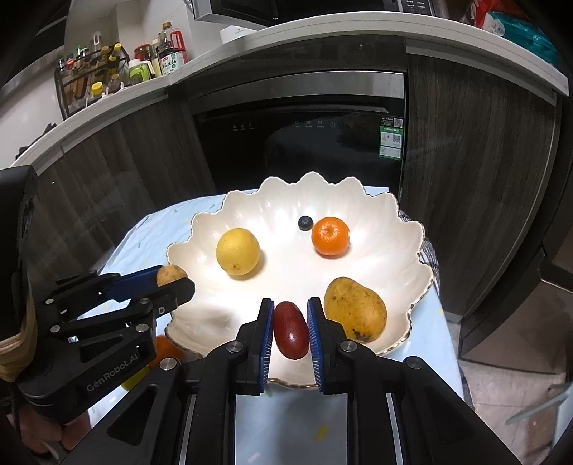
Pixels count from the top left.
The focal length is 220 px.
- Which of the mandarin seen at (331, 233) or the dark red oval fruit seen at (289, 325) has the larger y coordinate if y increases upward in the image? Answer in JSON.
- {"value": "the mandarin"}
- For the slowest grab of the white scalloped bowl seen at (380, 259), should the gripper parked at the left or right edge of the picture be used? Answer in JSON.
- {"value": "left"}
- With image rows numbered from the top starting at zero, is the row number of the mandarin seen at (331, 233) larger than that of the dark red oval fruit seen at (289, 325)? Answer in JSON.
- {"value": "no"}
